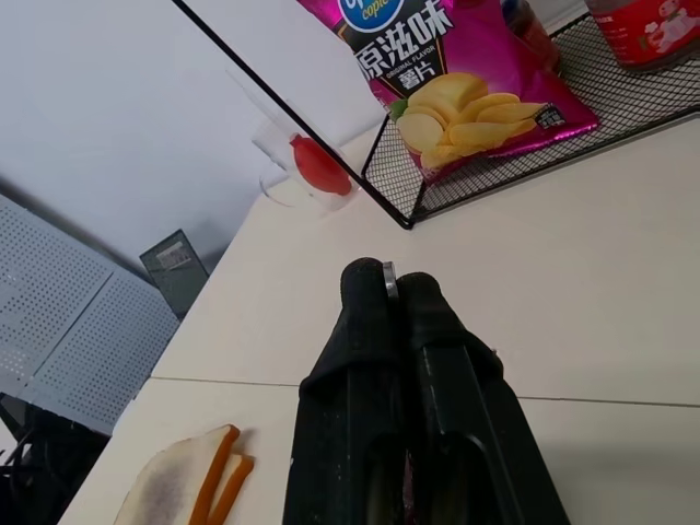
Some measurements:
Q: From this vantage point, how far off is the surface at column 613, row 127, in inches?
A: about 10.4 inches
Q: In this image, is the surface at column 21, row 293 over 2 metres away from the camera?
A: no
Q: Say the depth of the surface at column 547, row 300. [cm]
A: about 23.0 centimetres
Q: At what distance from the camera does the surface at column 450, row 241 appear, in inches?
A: about 12.7 inches
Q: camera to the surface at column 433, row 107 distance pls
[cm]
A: about 29.4 centimetres
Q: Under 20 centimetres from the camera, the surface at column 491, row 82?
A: no
